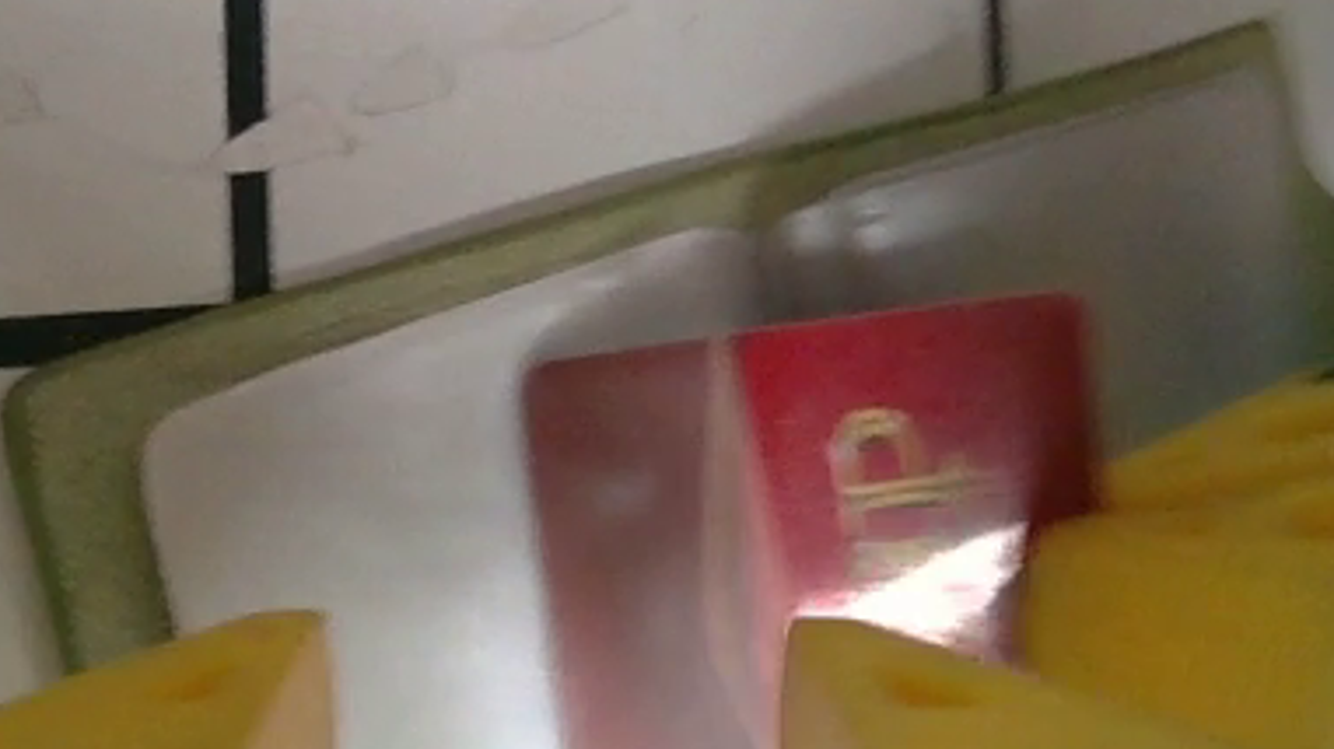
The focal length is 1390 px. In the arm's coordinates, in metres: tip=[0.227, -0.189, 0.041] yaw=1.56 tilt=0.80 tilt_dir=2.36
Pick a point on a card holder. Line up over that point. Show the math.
Card holder: at (912, 460)
Spot straight below the gripper: (326, 594)
Offset right in the picture ≈ 0.049 m
Offset up in the picture ≈ 0.011 m
Picture right, in the arm's axes = (cos(yaw), sin(yaw)) = (cos(1.56), sin(1.56)) = (0.011, 1.000)
Picture up, in the arm's axes = (-sin(yaw), cos(yaw)) = (-1.000, 0.011)
Move = offset right × picture right + offset up × picture up = 0.049 × (0.011, 1.000) + 0.011 × (-1.000, 0.011) = (-0.010, 0.049) m
Goal = tip + move = (0.227, -0.189) + (-0.010, 0.049) = (0.217, -0.140) m
Length of the move = √((-0.010)² + 0.049²) = 0.050 m
Lined up before the move (within 0.02 m)? 0.050 ≥ 0.02, so no
